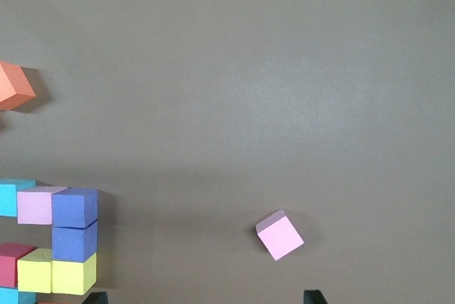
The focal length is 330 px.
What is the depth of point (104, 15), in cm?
60.1
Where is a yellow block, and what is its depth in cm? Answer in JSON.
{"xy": [74, 277], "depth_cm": 59.9}
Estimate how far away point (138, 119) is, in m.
0.622
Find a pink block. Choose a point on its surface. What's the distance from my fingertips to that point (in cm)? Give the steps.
Where the fingertips would meet: pixel (207, 295), depth ≈ 16.4 cm
Pink block: pixel (277, 233), depth ≈ 57.8 cm
Forward = object depth - fingertip depth = 57.8 - 16.4 = 41.4 cm
Right of the fingertips ≈ 9.5 cm
Down from the fingertips ≈ 4.3 cm
Distance = √(forward² + right² + down²) = √(41.4² + 9.5² + 4.3²) = 42.7 cm
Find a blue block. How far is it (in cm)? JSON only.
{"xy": [7, 303], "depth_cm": 60.8}
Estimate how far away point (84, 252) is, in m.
0.601
